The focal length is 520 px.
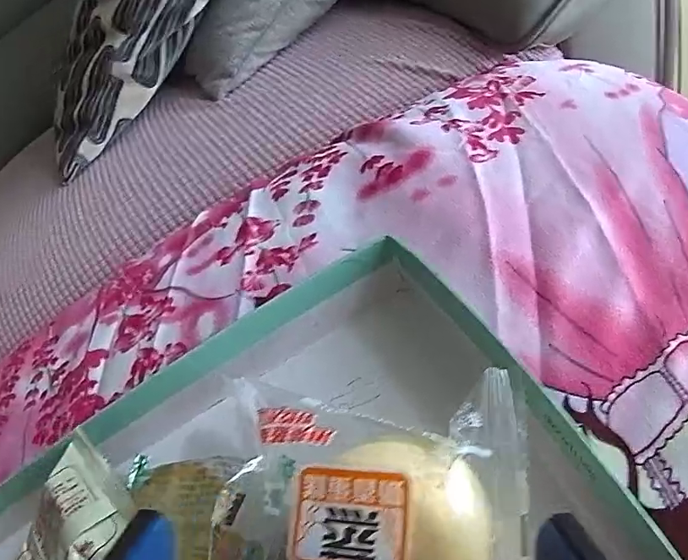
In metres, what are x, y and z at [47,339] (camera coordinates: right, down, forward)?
(-0.209, 0.034, 0.323)

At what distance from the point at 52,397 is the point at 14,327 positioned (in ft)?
0.404

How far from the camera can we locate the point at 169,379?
0.688ft

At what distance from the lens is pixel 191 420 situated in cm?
21.9

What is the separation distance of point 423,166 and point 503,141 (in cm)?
4.9

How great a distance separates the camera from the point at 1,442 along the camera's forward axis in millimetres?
261

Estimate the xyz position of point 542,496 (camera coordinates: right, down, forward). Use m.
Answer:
(0.063, 0.066, 0.145)

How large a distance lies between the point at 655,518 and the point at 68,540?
0.209 meters

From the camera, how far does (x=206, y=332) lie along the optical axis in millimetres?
256

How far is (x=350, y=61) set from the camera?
418 millimetres

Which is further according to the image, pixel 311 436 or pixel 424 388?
pixel 424 388

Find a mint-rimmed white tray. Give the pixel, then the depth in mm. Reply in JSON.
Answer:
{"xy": [257, 336], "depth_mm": 215}

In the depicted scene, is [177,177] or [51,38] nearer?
[177,177]

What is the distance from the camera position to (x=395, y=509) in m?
0.114

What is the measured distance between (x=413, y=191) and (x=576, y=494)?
175 millimetres

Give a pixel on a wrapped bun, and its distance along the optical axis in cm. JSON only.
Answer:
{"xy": [392, 530], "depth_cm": 11.2}

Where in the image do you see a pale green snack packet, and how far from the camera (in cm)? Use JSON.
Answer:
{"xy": [62, 522], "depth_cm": 16.7}

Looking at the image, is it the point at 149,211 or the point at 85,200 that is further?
the point at 85,200

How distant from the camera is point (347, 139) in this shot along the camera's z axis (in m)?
0.342

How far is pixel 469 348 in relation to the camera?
0.183 meters
